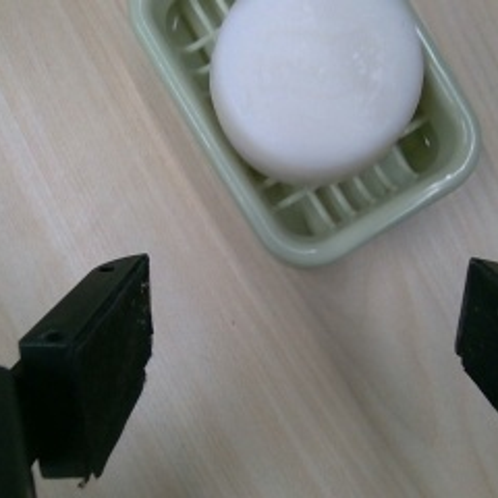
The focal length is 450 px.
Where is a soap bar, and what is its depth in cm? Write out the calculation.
Location: (318, 63)
Edges: (212, 93), (420, 93)
Apparent size = 420 - 212 = 208 px
Physical size ~ 6.1 cm
Distance = focal length * physical size / apparent size = 450 * 6.1 / 208 = 13.2 cm
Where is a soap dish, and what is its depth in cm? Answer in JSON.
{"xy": [312, 223], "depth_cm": 17.7}
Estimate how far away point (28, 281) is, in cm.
18.9
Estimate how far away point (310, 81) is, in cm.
13.1
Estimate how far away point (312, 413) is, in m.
0.19
